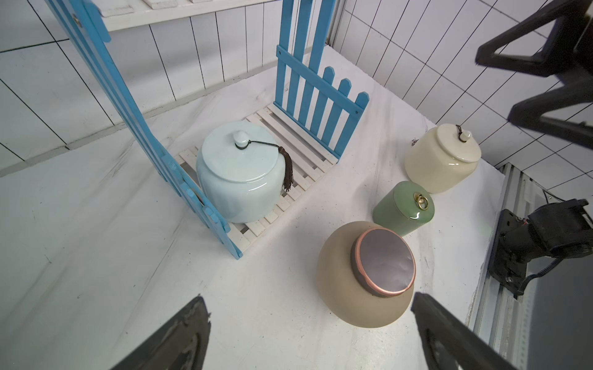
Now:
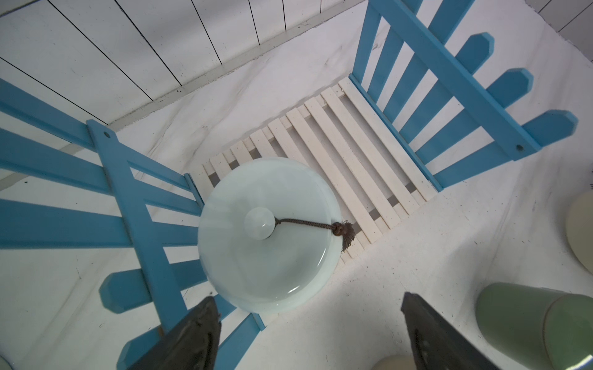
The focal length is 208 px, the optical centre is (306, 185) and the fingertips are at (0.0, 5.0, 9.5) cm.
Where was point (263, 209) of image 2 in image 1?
[243, 133]
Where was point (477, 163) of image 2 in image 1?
[347, 132]
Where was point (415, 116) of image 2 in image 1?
[314, 116]
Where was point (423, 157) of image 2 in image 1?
[325, 141]
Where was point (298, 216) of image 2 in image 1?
[260, 140]
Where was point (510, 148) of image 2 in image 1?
[354, 114]
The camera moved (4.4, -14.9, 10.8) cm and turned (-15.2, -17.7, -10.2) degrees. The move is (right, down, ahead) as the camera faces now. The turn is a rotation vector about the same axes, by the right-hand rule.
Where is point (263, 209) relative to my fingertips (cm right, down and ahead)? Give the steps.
Match in image 1: (243, 133)
Lens distortion: small
Without the rotation = (243, 133) rotated by (15.2, 17.7, 10.2) degrees = (322, 66)
Shift in y = 66 − 209 = -143 px
Pixels from centre = 66 − 185 = -119 px
Depth = (focal length × move down − pixels from centre × move ahead) / shift = (208 × (-14.9) − (-119) × 10.8) / (-143) = (-3099.2 − (-1285.2)) / (-143) = -1814 / (-143) = 12.7 cm
Right of the camera = (x − centre x) × depth / focal length = (263 − 306) × 12.7 / 208 = -2.6 cm
Down from the camera = (y − centre y) × depth / focal length = (209 − 185) × 12.7 / 208 = 1.5 cm
Offset = (right, down, depth) − fingertips = (-2.6, 1.5, 12.7) − (0.0, 5.0, 9.5) = (-2.6, -3.5, 3.2) cm
Between the fingers? no
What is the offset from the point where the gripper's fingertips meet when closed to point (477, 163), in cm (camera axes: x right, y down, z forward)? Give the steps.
Match in image 1: (347, 132)
Lens distortion: small
Without the rotation = (347, 132) rotated by (15.2, 17.7, 10.2) degrees = (448, 72)
Shift in y = 72 − 163 = -91 px
Pixels from centre = 72 − 185 = -113 px
Depth = (focal length × move down − pixels from centre × move ahead) / shift = (208 × (-14.9) − (-113) × 10.8) / (-91) = (-3099.2 − (-1220.4)) / (-91) = -1878.8 / (-91) = 20.6 cm
Right of the camera ≈ 16.9 cm
Down from the camera ≈ -2.0 cm
Offset = (right, down, depth) − fingertips = (16.9, -2.0, 20.6) − (0.0, 5.0, 9.5) = (16.9, -7.0, 11.1) cm
Between the fingers? no
